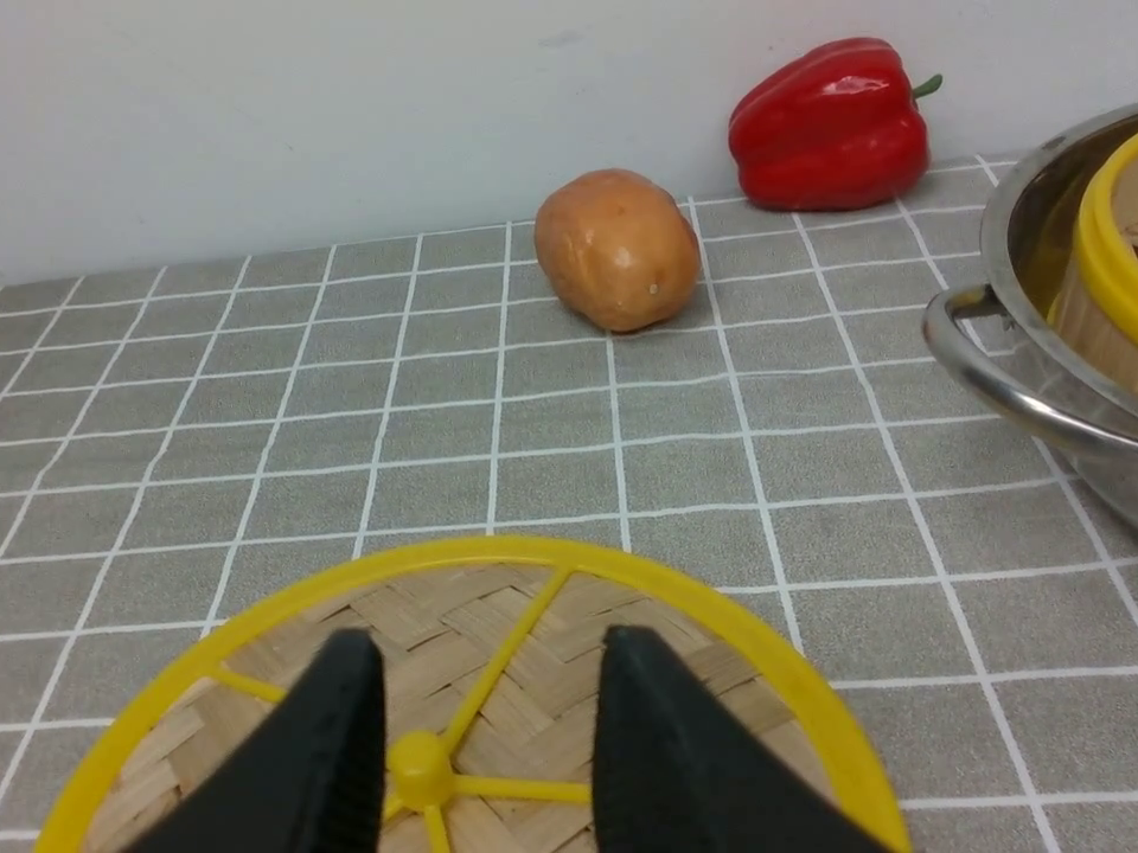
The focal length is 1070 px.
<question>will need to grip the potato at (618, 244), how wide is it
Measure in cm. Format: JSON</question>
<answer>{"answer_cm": 6.0}</answer>
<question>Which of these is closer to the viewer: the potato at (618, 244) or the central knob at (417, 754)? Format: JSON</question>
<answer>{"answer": "central knob"}</answer>
